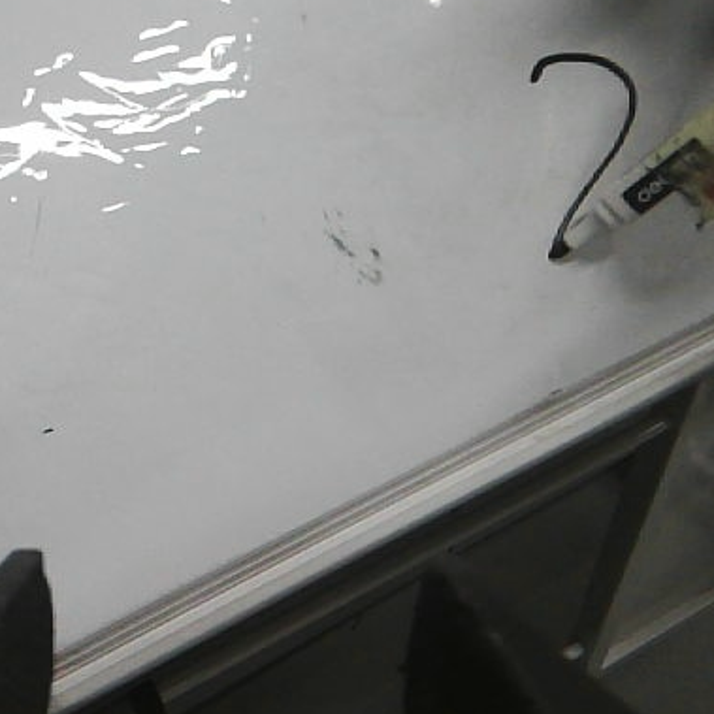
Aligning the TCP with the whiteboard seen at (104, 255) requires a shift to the left.
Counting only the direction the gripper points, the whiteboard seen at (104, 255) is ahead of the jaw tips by 0.170 metres.
